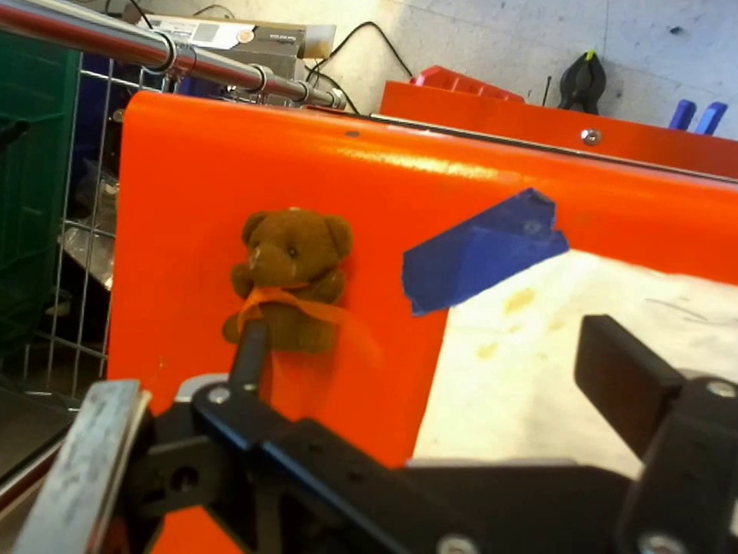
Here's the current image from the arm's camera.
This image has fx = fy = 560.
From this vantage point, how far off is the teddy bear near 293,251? ~19.3 centimeters
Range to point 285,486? ~9.0 centimeters
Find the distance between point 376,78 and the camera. ~107.5 centimeters
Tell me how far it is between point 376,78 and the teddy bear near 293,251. ~95.6 centimeters
